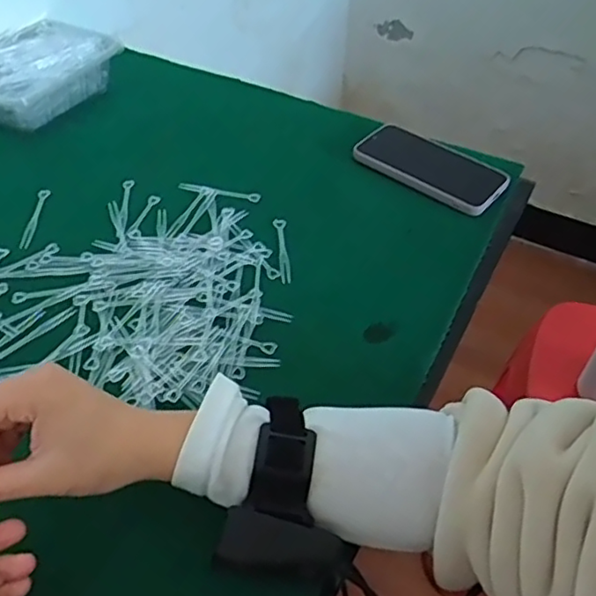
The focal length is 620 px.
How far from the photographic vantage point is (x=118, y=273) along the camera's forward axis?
0.549m

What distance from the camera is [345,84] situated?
1642 millimetres

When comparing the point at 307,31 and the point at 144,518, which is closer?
the point at 144,518

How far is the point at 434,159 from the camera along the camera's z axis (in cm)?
64.9

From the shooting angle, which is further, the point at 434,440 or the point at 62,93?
the point at 62,93

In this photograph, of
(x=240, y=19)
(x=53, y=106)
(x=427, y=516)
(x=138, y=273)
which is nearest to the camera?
(x=427, y=516)

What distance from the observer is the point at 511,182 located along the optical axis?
632 millimetres

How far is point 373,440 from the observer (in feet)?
1.268

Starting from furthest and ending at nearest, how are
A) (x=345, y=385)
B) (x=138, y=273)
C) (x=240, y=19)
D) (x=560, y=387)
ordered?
(x=240, y=19) > (x=560, y=387) > (x=138, y=273) > (x=345, y=385)

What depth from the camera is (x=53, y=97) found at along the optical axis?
691 millimetres

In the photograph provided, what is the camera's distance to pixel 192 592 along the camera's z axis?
1.566 ft

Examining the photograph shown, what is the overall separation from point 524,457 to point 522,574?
6.0 cm

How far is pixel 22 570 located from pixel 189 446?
11.0cm

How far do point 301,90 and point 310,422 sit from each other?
116.3cm

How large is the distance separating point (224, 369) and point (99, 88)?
17.85 inches

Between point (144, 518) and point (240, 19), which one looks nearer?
point (144, 518)

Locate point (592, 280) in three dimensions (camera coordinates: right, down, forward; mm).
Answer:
(789, -47, 1652)

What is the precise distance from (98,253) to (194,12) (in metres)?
0.661

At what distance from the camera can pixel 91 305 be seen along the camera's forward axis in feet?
1.724

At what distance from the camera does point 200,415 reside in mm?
383

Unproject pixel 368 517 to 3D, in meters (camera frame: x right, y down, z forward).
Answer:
(0.042, 0.130, 0.369)

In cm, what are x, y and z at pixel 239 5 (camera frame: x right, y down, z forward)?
(-10.7, -53.2, 111.7)

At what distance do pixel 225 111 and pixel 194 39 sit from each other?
453 mm
